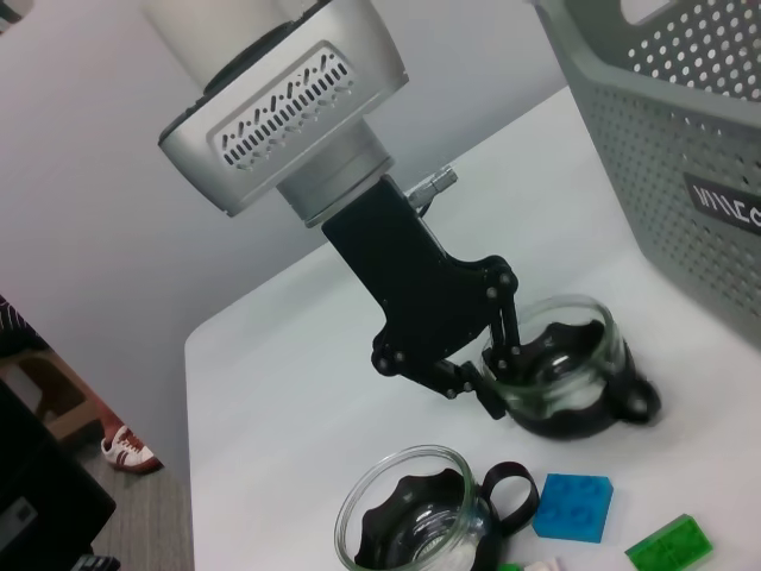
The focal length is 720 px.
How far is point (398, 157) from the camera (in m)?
0.824
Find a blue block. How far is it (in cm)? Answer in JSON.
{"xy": [574, 502], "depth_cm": 34.6}
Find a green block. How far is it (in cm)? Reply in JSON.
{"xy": [680, 544], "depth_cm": 30.5}
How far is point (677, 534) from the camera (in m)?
0.307
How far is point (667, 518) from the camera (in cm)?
32.8
